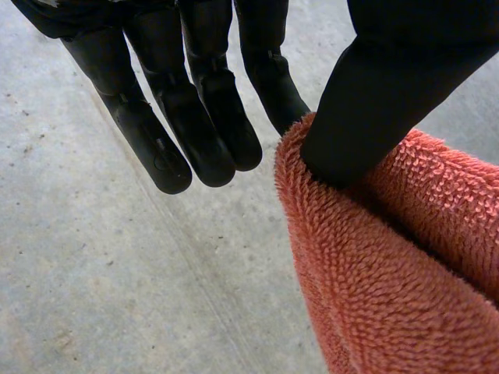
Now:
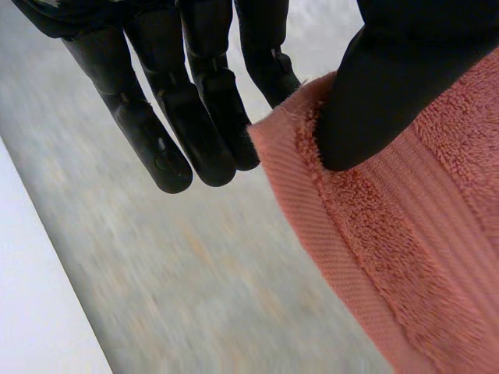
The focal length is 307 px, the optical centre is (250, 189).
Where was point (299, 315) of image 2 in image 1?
[49, 360]
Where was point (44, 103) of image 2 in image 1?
out of view
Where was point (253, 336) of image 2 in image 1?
out of view
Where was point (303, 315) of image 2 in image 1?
[54, 360]
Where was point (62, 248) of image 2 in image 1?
out of view
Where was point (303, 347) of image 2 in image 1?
out of view
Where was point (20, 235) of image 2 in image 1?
out of view
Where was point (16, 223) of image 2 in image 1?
out of view
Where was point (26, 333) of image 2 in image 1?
out of view
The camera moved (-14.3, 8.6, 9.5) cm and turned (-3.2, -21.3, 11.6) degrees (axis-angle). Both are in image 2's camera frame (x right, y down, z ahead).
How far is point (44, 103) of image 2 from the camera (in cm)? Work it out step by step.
Same point in image 1: out of view, so can't triangulate
Depth ≈ 71.4 cm
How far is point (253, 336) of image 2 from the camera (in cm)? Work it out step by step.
Same point in image 1: out of view, so can't triangulate
Depth ≈ 48.2 cm
